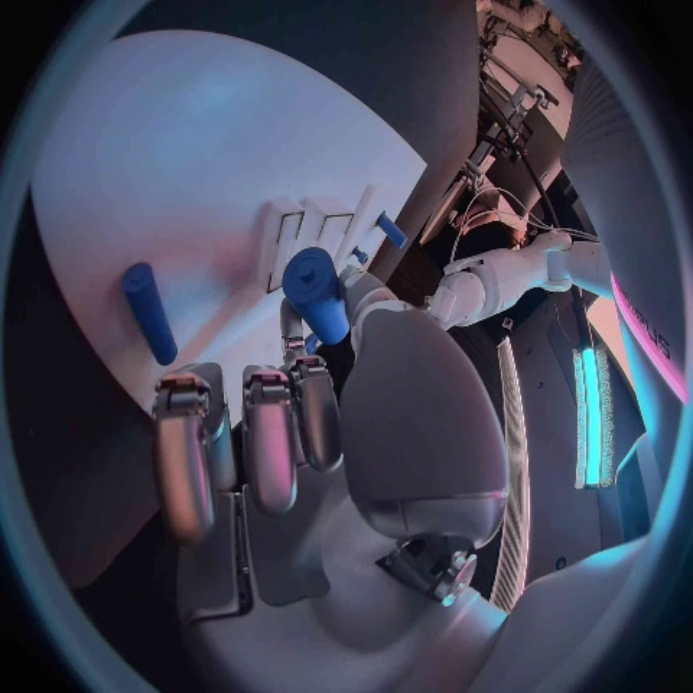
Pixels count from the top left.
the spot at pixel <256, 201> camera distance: 3.5 inches
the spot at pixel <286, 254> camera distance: 5.0 inches
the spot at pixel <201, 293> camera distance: 3.8 inches
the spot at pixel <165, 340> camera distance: 3.1 inches
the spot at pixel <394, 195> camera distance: 8.9 inches
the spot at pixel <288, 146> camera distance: 3.2 inches
